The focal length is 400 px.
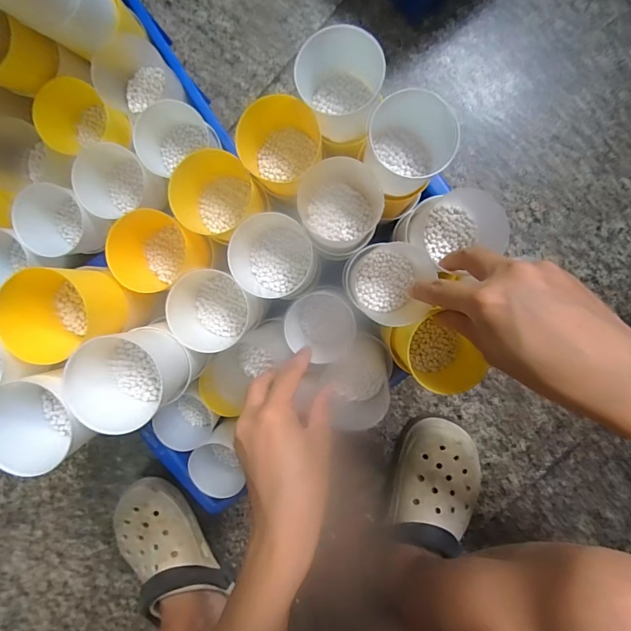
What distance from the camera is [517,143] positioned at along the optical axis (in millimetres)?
477

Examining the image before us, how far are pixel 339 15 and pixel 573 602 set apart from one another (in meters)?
0.582

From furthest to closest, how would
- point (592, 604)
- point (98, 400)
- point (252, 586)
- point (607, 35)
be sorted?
point (607, 35) > point (98, 400) > point (252, 586) > point (592, 604)

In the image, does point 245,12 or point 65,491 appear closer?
point 245,12

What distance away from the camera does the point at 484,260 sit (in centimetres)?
25.7

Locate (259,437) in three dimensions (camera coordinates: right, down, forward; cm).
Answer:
(-4.0, 8.7, 28.8)

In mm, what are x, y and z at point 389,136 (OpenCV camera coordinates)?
(62, -151, 328)

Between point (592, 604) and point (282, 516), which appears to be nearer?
point (592, 604)

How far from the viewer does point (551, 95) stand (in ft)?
1.545

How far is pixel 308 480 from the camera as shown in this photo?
285 mm

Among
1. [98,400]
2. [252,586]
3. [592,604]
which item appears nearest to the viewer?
[592,604]

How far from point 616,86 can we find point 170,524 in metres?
0.765

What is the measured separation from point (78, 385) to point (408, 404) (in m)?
0.379

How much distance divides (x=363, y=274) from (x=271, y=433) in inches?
6.00

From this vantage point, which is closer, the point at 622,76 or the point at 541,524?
the point at 622,76

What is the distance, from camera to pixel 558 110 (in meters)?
0.471

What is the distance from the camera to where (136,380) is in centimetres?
30.9

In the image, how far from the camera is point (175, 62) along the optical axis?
39.1 centimetres

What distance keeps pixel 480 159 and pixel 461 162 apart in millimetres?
25

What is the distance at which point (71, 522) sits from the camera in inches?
22.39

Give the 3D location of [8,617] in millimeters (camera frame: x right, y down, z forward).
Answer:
(-441, 434, 596)

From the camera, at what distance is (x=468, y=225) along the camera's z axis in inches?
13.06

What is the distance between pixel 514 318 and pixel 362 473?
1.189 feet
